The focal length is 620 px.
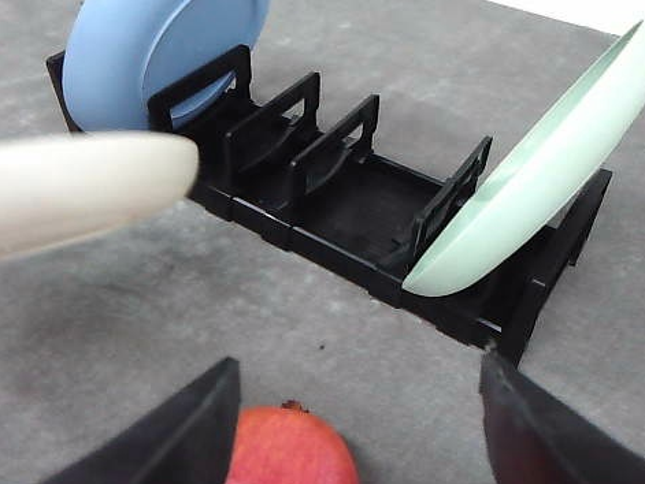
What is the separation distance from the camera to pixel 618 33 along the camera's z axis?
0.666m

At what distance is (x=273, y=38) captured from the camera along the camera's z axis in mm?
660

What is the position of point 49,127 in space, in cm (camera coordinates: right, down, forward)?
(-23.3, -9.9, 54.8)

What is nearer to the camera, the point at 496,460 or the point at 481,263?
the point at 496,460

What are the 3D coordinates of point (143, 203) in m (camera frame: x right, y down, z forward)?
(-0.085, -0.019, 0.299)

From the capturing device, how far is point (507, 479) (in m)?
0.106

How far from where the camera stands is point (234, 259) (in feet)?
1.434

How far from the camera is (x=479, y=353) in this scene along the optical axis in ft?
1.246

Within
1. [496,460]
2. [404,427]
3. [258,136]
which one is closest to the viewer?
[496,460]

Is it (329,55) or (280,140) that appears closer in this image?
(280,140)

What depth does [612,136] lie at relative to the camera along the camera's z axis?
0.883 ft

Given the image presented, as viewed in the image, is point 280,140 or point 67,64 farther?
point 280,140

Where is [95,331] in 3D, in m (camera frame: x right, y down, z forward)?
(-0.140, 0.055, 0.395)

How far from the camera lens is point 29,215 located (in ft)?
0.863

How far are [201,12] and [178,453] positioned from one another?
38.3 centimetres

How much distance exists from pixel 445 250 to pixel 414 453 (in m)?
0.120

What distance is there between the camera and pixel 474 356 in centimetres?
37.8

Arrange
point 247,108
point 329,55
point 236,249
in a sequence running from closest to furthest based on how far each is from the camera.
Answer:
point 236,249, point 247,108, point 329,55

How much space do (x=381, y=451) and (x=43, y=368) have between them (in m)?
0.203

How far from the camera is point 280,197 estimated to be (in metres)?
0.463

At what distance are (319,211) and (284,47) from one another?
0.870 feet

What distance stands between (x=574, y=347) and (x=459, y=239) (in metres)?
0.153

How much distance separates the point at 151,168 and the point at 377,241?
7.50 inches
